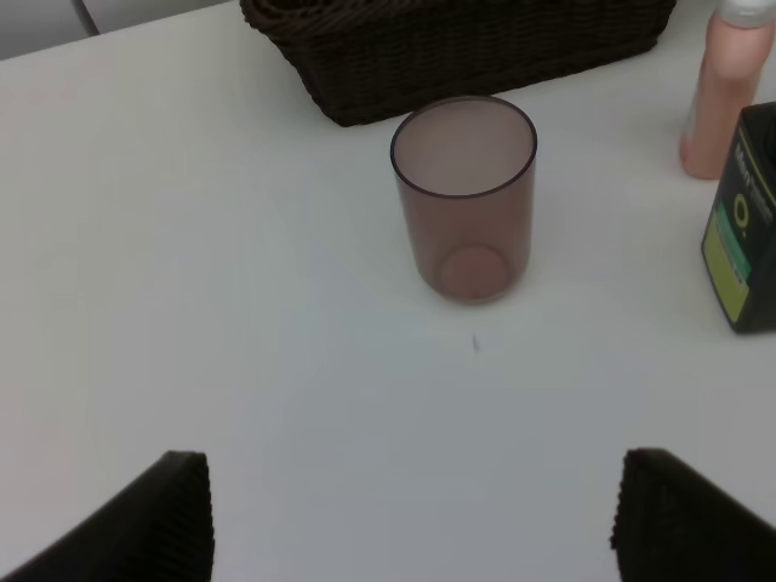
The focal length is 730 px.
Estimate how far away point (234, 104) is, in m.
0.51
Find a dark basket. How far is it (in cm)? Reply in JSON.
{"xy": [372, 60], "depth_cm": 43.7}
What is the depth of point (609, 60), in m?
0.49
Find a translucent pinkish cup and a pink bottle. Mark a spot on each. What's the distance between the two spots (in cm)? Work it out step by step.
Translucent pinkish cup: at (464, 150), depth ≈ 37.3 cm
Pink bottle: at (740, 36), depth ≈ 35.6 cm
Offset across the image ≈ 14.0 cm
Depth offset = 37.3 − 35.6 = 1.7 cm
Straight-line distance = √(offset across the image² + depth offset²) = √(14.0² + 1.7²) = 14.1 cm
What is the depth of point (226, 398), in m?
0.38
